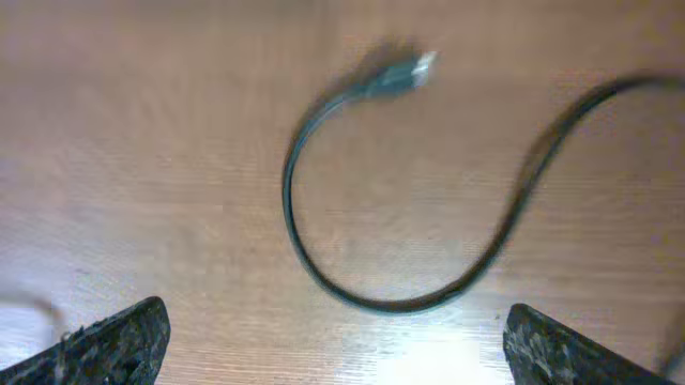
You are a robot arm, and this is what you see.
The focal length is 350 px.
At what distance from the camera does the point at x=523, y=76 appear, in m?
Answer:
The depth is 0.228 m.
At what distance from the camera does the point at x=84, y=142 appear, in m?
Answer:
0.237 m.
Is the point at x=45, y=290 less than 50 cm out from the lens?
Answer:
yes
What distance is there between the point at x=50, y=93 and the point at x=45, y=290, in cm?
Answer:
I get 13.8 cm.
